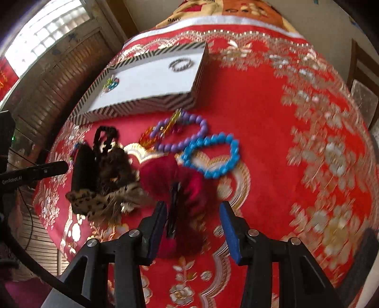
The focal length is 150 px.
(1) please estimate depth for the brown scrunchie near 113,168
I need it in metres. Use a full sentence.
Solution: The camera is separated from the brown scrunchie near 113,168 by 0.176 m.
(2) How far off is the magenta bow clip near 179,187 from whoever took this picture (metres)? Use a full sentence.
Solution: The camera is separated from the magenta bow clip near 179,187 by 0.143 m.
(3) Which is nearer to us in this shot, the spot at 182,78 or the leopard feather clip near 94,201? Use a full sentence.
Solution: Of the spot at 182,78 and the leopard feather clip near 94,201, the shallower in depth is the leopard feather clip near 94,201.
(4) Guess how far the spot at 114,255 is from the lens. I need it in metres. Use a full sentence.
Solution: From the viewpoint of this photo, the spot at 114,255 is 0.061 m away.
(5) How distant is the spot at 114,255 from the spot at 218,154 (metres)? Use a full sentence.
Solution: A string stretched from the spot at 218,154 to the spot at 114,255 would measure 0.149 m.
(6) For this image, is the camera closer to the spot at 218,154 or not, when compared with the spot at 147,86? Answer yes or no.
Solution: Yes.
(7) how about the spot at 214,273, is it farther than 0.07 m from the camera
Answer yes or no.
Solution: Yes.
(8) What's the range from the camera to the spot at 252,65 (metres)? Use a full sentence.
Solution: The estimated depth of the spot at 252,65 from the camera is 0.234 m.
